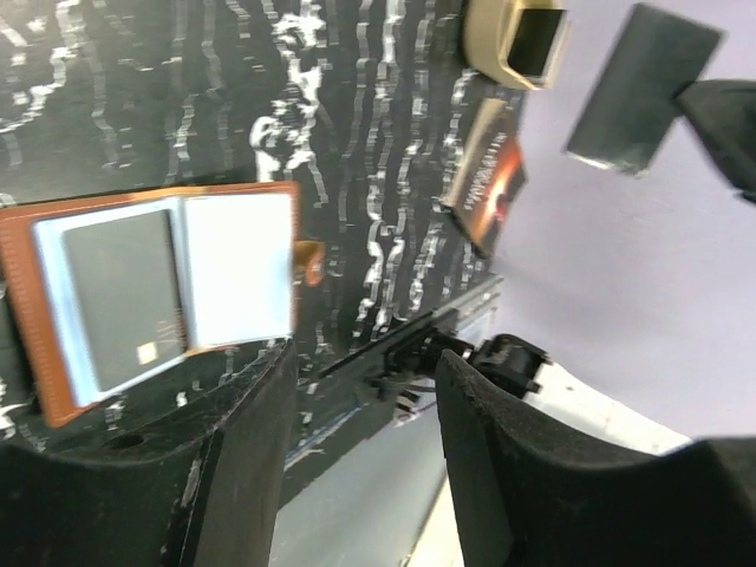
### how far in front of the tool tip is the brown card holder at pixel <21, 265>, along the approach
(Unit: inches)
1.9 inches

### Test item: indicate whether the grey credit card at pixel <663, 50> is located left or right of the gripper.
right

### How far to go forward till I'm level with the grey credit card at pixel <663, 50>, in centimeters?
18.5 centimeters

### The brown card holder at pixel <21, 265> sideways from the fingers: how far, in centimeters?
left 14.4 centimeters

